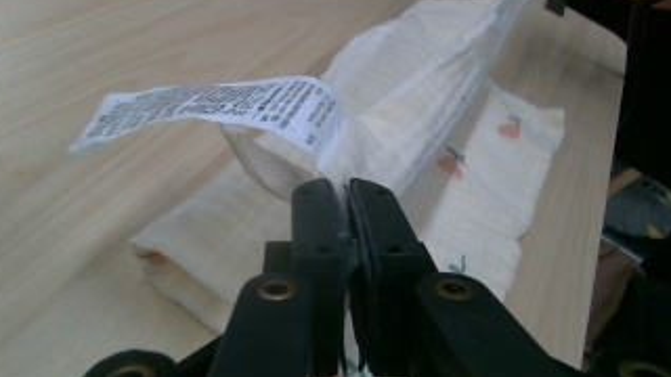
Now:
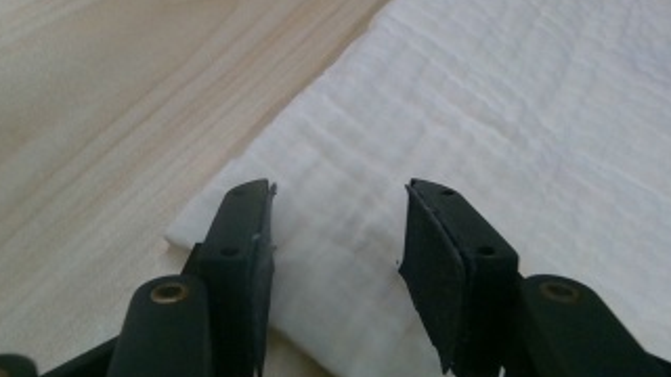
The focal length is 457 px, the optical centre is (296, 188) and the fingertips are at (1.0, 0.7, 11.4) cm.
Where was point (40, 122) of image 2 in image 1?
[49, 168]
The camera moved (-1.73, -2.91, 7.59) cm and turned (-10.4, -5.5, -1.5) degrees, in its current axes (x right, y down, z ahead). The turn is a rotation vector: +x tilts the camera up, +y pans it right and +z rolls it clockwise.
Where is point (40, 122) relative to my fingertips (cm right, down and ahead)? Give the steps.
Same point in image 1: (49, 168)
Lens distortion: small
With the camera's turn undone = (49, 168) rotated by (10.4, 5.5, 1.5) degrees = (99, 80)
Disparity in x = 99 − 40 = 59 px
Pixels from centre = 99 − 296 = -197 px
Depth = (focal length × move right − pixels from centre × move ahead) ÷ disparity = (457 × (-1.73) − (-197) × 7.59) ÷ 59 = (-790.61 − (-1495.23)) ÷ 59 = 704.62 ÷ 59 = 11.9 cm
Right of the camera = (x − centre x) × depth ÷ focal length = (40 − 296) × 11.9 ÷ 457 = -6.7 cm
Down from the camera = (y − centre y) × depth ÷ focal length = (122 − 188) × 11.9 ÷ 457 = -1.7 cm
Offset = (right, down, depth) − fingertips = (-6.7, -1.7, 11.9) − (1.0, 0.7, 11.4) = (-7.7, -2.4, 0.5) cm
Between the fingers? no
